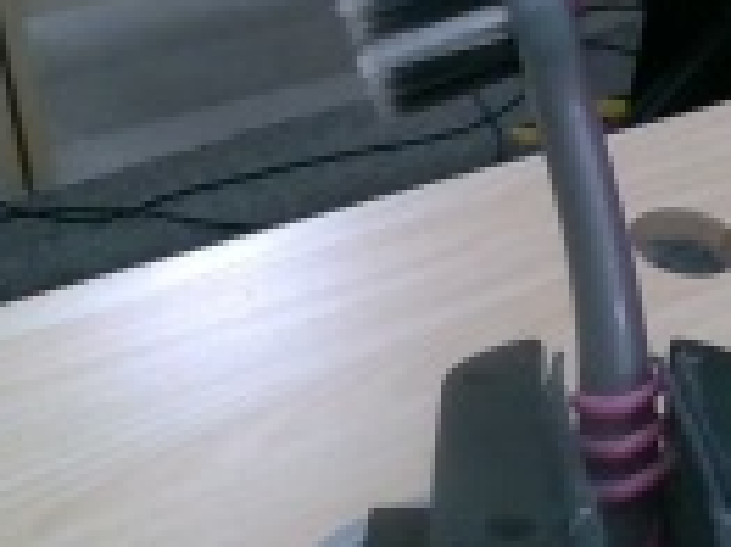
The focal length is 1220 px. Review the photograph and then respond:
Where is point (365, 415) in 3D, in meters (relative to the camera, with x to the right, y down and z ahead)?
(0.001, 0.051, 0.433)

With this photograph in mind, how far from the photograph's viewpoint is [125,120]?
1790 millimetres

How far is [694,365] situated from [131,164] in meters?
1.711

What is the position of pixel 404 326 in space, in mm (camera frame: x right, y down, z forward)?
(16, 21, 472)

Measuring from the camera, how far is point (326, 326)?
0.471m

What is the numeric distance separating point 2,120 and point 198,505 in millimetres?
1297

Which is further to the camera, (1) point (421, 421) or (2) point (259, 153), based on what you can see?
(2) point (259, 153)

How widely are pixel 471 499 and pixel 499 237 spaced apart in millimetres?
441

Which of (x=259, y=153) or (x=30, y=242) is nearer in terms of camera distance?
(x=30, y=242)

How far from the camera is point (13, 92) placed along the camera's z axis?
5.195ft

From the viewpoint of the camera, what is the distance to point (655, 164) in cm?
57.0

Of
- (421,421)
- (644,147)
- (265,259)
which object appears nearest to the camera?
(421,421)

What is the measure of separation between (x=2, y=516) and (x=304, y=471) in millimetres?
96

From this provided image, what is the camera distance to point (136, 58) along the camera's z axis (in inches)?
70.93

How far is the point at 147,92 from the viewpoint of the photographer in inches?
71.16

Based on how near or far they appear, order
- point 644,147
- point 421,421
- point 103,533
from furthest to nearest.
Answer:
1. point 644,147
2. point 421,421
3. point 103,533

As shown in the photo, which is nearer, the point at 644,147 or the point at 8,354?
the point at 8,354

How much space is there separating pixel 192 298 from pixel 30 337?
2.41 inches

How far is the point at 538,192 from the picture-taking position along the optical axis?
545mm

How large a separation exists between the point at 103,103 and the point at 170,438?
142.0cm

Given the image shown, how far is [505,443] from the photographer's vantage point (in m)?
0.089

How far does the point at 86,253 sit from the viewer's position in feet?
5.284

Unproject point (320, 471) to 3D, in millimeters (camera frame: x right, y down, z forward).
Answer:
(-14, 67, 409)
